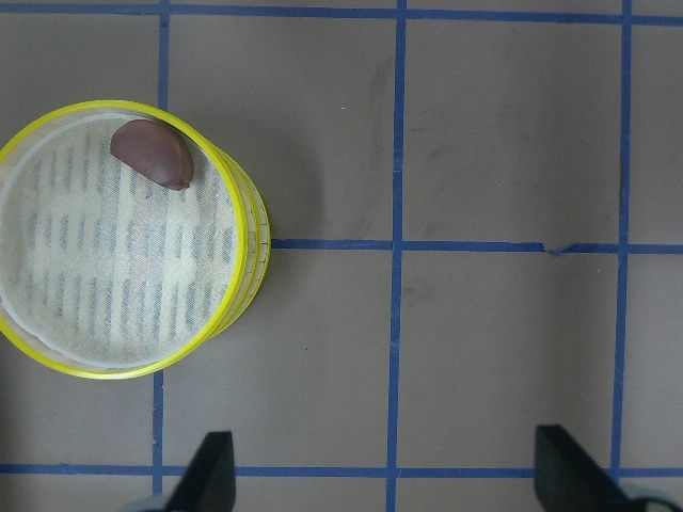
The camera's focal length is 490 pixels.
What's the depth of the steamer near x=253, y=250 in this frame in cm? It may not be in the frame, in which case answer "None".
42.6

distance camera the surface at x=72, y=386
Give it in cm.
50.9

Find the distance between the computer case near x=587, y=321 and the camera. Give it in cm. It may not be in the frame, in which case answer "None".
None

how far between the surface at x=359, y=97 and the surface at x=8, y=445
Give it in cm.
51.4

